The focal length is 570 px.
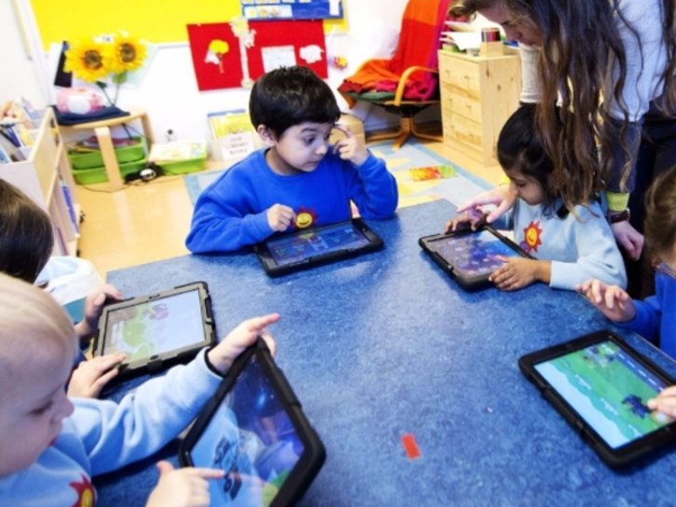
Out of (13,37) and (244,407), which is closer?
(244,407)

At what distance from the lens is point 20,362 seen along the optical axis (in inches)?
19.3

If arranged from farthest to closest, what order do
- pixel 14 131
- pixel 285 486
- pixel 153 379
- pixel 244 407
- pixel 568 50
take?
pixel 14 131 → pixel 568 50 → pixel 153 379 → pixel 244 407 → pixel 285 486

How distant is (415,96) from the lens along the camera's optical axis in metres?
4.12

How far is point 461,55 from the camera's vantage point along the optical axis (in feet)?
12.2

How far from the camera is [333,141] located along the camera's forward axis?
4.90 feet

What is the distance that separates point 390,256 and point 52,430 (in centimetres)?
74

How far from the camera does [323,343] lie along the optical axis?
874 millimetres

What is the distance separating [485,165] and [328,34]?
173 centimetres

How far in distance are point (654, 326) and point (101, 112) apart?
12.8 ft

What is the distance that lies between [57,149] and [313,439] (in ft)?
11.3

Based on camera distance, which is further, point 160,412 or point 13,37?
point 13,37

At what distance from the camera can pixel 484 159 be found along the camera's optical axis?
12.2ft

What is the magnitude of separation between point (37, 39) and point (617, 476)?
4.34 m

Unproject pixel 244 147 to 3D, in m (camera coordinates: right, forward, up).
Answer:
(-0.70, 4.32, 0.80)

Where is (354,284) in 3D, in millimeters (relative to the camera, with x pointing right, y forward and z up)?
(32, 1050, -58)

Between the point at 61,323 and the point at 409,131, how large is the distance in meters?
4.24

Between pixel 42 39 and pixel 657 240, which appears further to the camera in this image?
pixel 42 39

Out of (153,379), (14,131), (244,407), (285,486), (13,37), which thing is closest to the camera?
(285,486)

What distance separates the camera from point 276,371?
0.60 metres

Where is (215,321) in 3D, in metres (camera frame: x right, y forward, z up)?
(-0.21, 0.98, -0.12)

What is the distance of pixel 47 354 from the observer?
0.51 metres

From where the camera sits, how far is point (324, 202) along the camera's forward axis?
4.81ft
